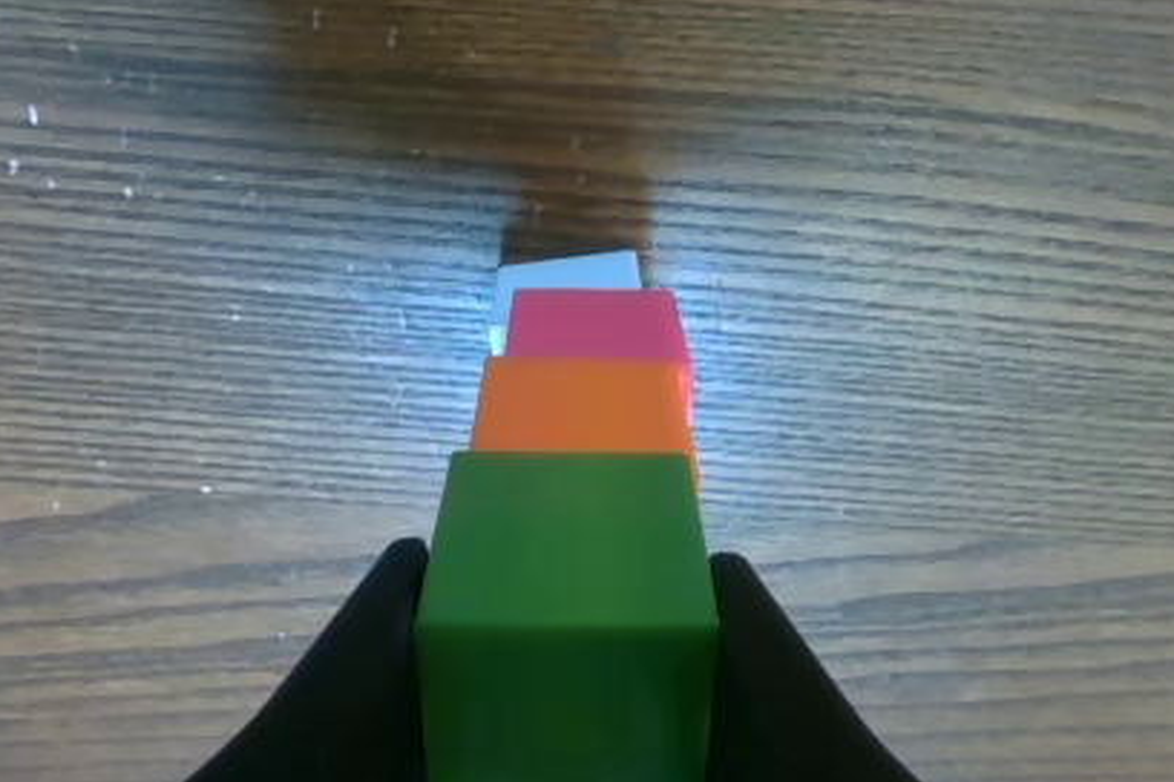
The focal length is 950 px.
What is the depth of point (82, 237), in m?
0.172
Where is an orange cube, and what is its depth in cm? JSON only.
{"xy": [556, 403], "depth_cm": 11.4}
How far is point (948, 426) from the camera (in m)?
0.189
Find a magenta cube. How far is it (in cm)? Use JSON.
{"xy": [571, 323], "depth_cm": 13.8}
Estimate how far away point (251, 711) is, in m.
0.220
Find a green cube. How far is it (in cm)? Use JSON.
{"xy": [571, 625], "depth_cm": 7.9}
